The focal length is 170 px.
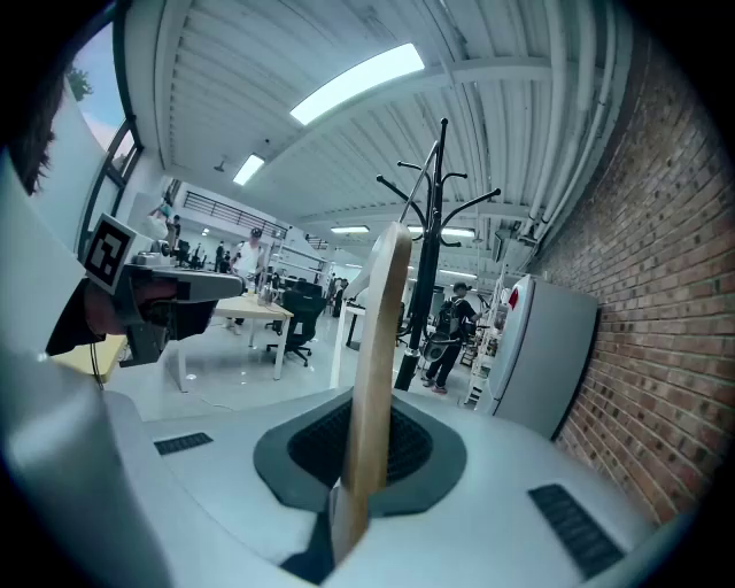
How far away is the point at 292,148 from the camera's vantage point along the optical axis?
1.74 m

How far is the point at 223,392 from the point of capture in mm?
1162

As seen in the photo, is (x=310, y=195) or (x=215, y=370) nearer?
(x=215, y=370)

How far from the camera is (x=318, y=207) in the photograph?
12.613 ft

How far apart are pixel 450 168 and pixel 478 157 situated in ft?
1.26

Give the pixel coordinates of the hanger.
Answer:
(376, 343)

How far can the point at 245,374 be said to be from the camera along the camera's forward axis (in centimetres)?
153.1

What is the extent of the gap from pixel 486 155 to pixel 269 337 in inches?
157.00

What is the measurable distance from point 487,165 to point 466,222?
4.731 feet

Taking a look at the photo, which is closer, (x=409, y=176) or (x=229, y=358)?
(x=229, y=358)

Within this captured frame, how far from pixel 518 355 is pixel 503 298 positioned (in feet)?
5.24

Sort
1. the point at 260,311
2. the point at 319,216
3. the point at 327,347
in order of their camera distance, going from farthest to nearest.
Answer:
1. the point at 319,216
2. the point at 327,347
3. the point at 260,311

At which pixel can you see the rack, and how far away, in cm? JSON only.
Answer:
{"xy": [427, 265], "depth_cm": 50.9}

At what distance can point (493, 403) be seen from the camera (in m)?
0.91

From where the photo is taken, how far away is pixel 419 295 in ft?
1.69

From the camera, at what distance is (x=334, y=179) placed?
2.63 m

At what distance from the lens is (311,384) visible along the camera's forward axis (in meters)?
1.82

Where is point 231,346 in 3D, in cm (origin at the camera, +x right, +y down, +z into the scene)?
(-187.4, 67.8, 195.5)

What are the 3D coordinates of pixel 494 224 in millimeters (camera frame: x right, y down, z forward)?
(2284, -1314, 2621)
